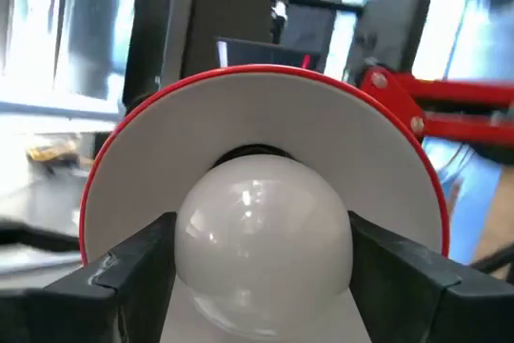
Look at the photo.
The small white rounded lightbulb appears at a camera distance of 8.5 cm.
